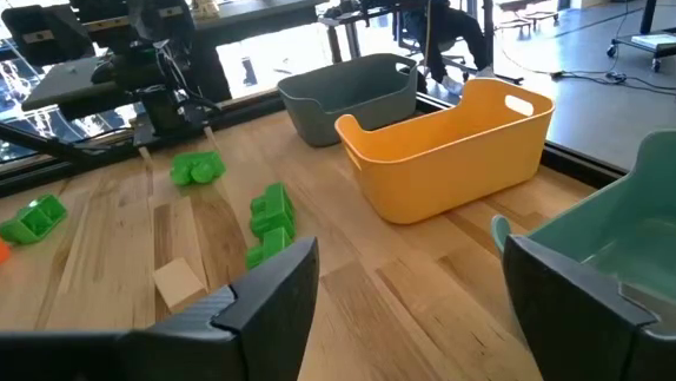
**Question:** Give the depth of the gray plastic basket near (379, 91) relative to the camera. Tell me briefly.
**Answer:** About 27.1 in from the camera.

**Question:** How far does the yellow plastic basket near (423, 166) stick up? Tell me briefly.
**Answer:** Its top is 3.2 in up.

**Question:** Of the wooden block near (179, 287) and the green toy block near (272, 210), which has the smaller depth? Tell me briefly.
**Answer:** The wooden block is nearer.

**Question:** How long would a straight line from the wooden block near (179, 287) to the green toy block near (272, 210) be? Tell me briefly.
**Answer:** About 4.1 in apart.

